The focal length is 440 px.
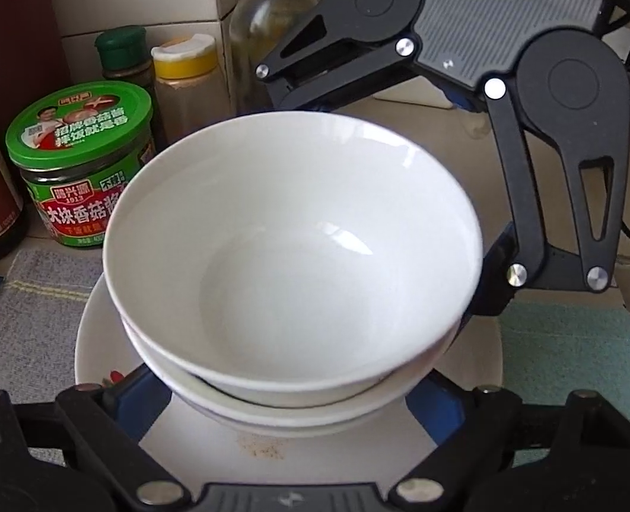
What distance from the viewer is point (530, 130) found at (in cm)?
13.6

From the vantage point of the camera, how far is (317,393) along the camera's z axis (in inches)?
3.70

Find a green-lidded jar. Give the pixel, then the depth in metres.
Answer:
[80, 168], 0.235 metres

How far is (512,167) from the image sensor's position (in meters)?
0.137

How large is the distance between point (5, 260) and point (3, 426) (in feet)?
0.864

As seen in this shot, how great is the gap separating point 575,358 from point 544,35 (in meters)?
0.179

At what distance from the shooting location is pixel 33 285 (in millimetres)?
252

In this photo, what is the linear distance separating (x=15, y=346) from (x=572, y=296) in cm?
35.1

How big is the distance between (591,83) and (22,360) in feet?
0.994

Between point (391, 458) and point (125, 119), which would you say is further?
point (125, 119)

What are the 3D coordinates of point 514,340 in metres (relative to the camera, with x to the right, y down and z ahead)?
(0.113, 0.047, 0.231)

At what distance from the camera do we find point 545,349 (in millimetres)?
226

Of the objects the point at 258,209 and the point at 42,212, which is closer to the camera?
the point at 258,209

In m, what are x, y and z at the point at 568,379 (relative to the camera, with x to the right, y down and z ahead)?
(0.142, 0.068, 0.211)

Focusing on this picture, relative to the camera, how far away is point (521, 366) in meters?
0.218

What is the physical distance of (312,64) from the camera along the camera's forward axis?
7.33 inches

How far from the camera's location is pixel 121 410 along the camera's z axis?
0.099 meters

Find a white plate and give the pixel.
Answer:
(295,446)

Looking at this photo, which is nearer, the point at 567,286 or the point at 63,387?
the point at 567,286
